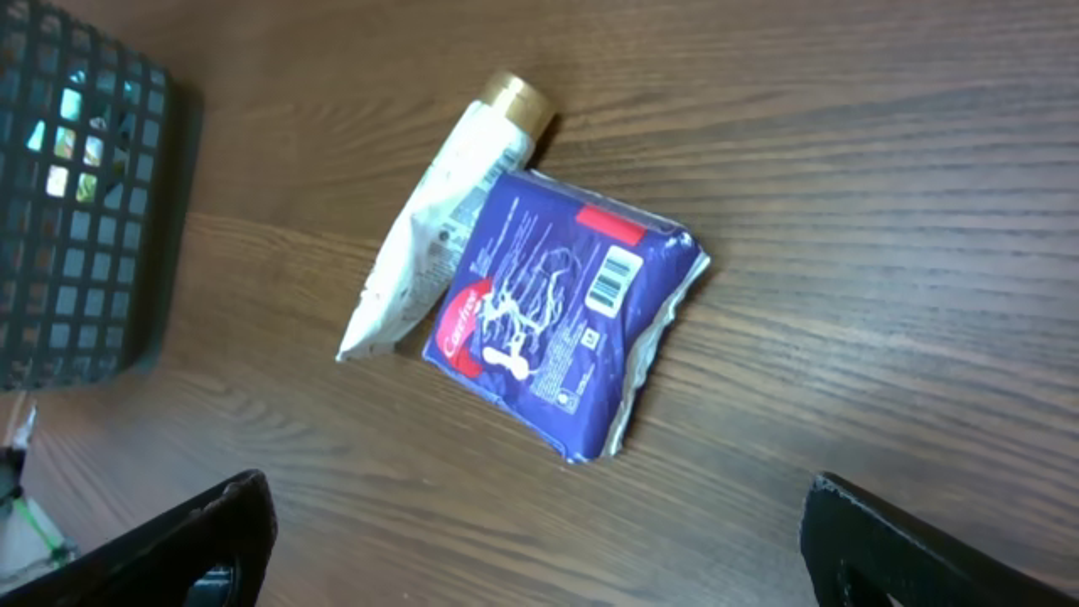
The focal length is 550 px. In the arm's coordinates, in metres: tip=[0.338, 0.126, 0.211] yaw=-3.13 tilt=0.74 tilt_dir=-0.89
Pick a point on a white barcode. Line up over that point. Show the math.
White barcode: at (619, 267)
Spot straight below the gripper: (746, 416)
Gap right in the picture ~ -0.048 m
Gap up in the picture ~ 0.075 m
Picture right, in the arm's axes = (cos(yaw), sin(yaw)) = (cos(-3.13), sin(-3.13)) = (-1.000, -0.012)
Picture up, in the arm's axes = (-sin(yaw), cos(yaw)) = (0.012, -1.000)
Move = gap right * picture right + gap up * picture up = -0.048 * (-1.000, -0.012) + 0.075 * (0.012, -1.000) = (0.049, -0.074) m
Target = tip + move = (0.338, 0.126) + (0.049, -0.074) = (0.387, 0.052) m
Length of the move = sqrt(0.049**2 + (-0.074)**2) = 0.089 m
Already lined up (within 0.02 m)? 0.089 >= 0.02, so no
